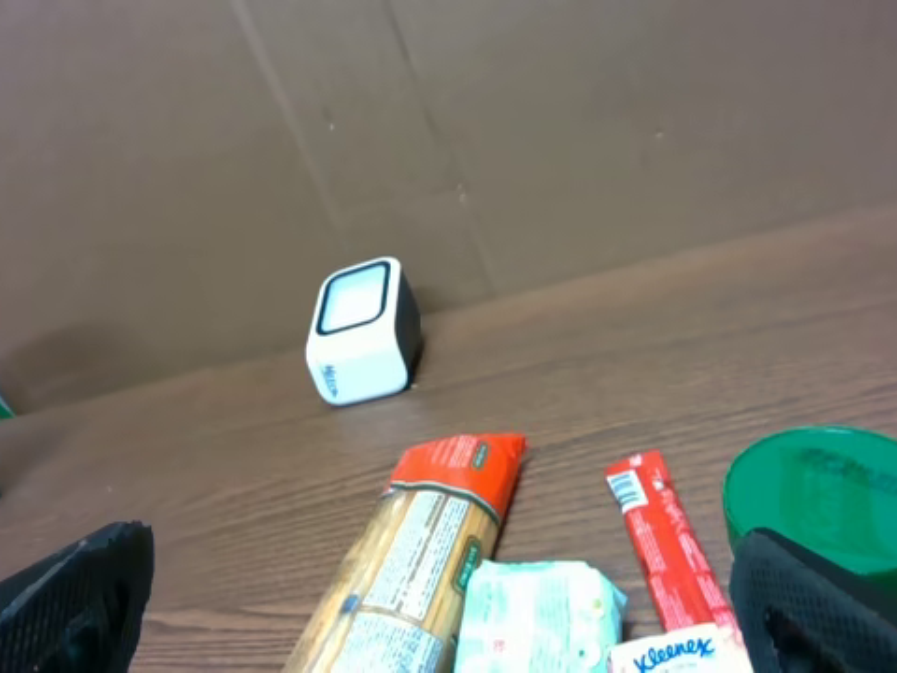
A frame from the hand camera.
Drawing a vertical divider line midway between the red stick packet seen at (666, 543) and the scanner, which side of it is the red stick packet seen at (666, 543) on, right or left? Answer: Right.
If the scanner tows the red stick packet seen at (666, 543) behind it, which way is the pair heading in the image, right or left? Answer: Left.
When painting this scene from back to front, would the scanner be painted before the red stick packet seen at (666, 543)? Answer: Yes.
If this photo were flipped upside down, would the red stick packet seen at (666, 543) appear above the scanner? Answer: Yes.
